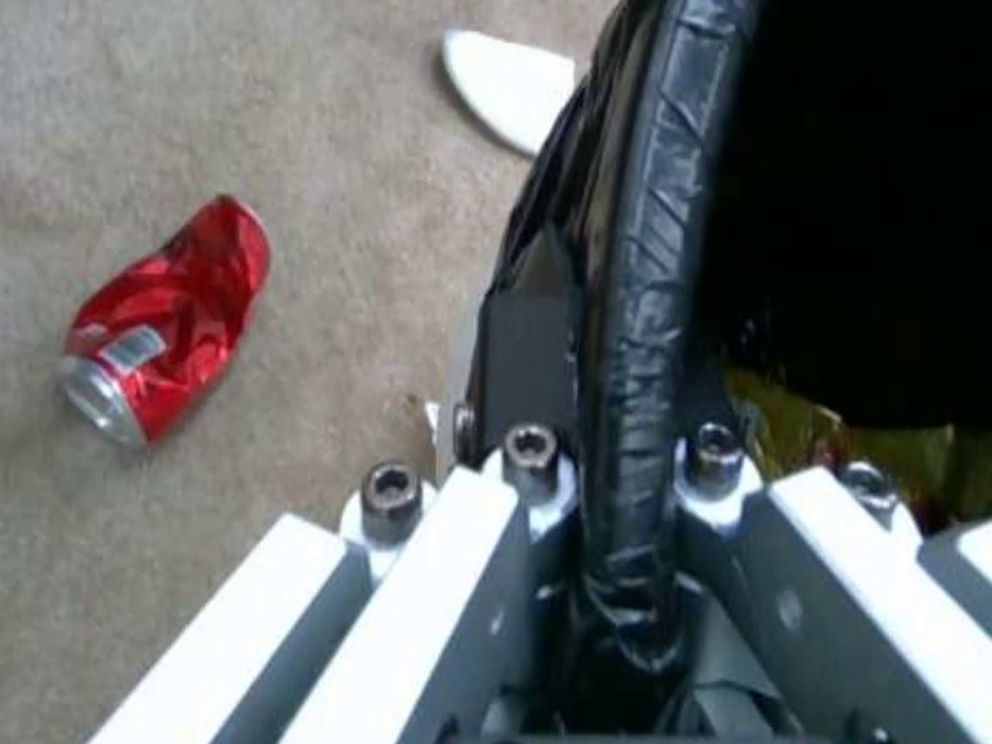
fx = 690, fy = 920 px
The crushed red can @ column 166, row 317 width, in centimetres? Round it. My estimate is 8cm.
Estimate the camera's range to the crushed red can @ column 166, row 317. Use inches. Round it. It's about 15in away.
